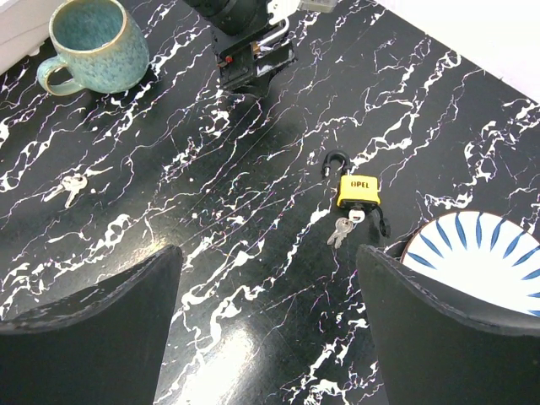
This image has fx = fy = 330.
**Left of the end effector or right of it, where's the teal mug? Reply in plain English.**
Left, I think.

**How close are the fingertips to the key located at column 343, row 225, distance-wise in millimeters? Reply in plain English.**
Estimated at 282 mm.

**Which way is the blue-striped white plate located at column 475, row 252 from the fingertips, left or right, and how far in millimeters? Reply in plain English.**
From here, 251 mm to the right.

